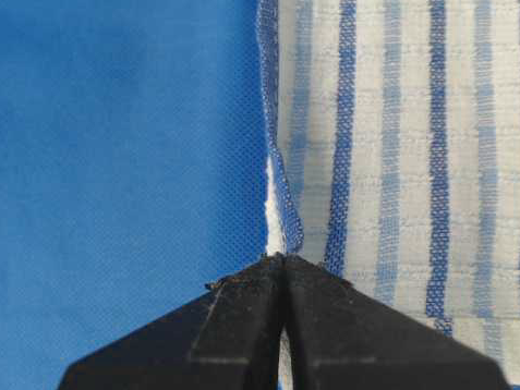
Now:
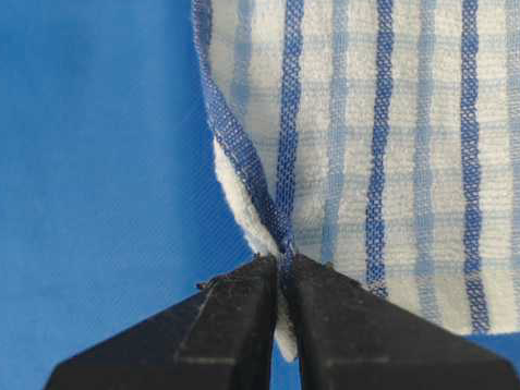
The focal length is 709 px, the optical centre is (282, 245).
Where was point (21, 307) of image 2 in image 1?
[37, 324]
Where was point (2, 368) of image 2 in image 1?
[10, 385]
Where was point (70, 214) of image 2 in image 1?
[101, 233]
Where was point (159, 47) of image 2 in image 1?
[218, 72]
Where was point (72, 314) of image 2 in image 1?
[90, 339]
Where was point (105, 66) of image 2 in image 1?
[158, 84]
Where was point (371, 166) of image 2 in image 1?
[429, 234]
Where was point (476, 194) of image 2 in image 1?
out of view
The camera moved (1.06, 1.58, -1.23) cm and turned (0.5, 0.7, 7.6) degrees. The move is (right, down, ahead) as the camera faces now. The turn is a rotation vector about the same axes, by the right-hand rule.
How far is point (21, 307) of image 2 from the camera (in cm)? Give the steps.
Match in image 1: (37, 324)
Lens distortion: small
Corrected for the turn = (37, 324) rotated by (-0.5, -0.7, -7.6) degrees = (40, 363)
Parallax in y = 363 - 307 = 56 px
Pixels from centre = 363 - 245 = 118 px
Depth = (focal length × move down - pixels from centre × move ahead) / parallax = (709 × 1.58 - 118 × (-1.23)) / 56 = (1120.22 - (-145.14)) / 56 = 1265.36 / 56 = 22.6 cm
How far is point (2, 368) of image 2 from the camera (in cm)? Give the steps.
Match in image 1: (10, 385)
Lens distortion: small
Corrected for the turn = (10, 385) rotated by (-0.5, -0.7, -7.6) degrees = (21, 428)
Parallax in y = 428 - 368 = 60 px
Pixels from centre = 428 - 245 = 183 px
Depth = (focal length × move down - pixels from centre × move ahead) / parallax = (709 × 1.58 - 183 × (-1.23)) / 60 = (1120.22 - (-225.09)) / 60 = 1345.31 / 60 = 22.4 cm
